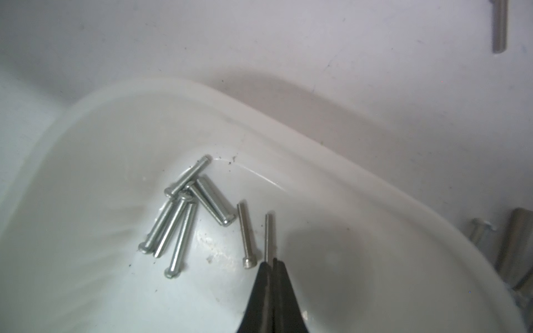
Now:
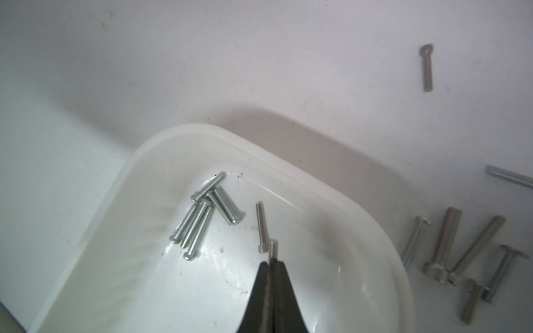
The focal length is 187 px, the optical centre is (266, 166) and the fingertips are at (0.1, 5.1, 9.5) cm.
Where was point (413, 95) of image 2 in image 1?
[477, 57]
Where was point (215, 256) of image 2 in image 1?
[201, 268]
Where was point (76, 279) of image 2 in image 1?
out of view
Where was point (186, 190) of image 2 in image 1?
[158, 182]
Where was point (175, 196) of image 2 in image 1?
[143, 191]
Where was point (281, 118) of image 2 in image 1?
[295, 84]
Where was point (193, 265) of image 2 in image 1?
[172, 280]
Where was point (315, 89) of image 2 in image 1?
[344, 45]
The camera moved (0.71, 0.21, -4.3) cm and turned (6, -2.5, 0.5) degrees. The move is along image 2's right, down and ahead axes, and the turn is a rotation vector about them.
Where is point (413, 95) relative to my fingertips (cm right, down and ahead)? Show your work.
In image 1: (477, 57)
Lens distortion: small
Without the rotation = (477, 57) rotated by (-6, 2.5, -0.5) degrees = (483, 75)
Shift in x = 483 - 413 = 70 px
Pixels from centre = 483 - 266 = 217 px
Depth = (focal length · move right - pixels from centre · move ahead) / shift = (187 · 0.71 - 217 · (-4.3)) / 70 = (132.77 - (-933.1)) / 70 = 1065.87 / 70 = 15.2 cm
Right of the camera ≈ 12.0 cm
Down from the camera ≈ -5.4 cm
Offset = (right, down, depth) - fingertips = (12.0, -5.4, 15.2) - (0.1, 5.1, 9.5) = (11.9, -10.5, 5.7) cm
Between the fingers? no
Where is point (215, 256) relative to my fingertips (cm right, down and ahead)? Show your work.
In image 1: (201, 268)
Lens distortion: small
Without the rotation = (201, 268) rotated by (-6, 2.5, -0.5) degrees = (207, 294)
Shift in y = 294 - 256 = 38 px
Pixels from centre = 294 - 166 = 128 px
Depth = (focal length · move down - pixels from centre · move ahead) / shift = (187 · 0.21 - 128 · (-4.3)) / 38 = (39.27 - (-550.4)) / 38 = 589.67 / 38 = 15.5 cm
Right of the camera ≈ -4.2 cm
Down from the camera ≈ 7.0 cm
Offset = (right, down, depth) - fingertips = (-4.2, 7.0, 15.5) - (0.1, 5.1, 9.5) = (-4.3, 1.9, 6.0) cm
Between the fingers? no
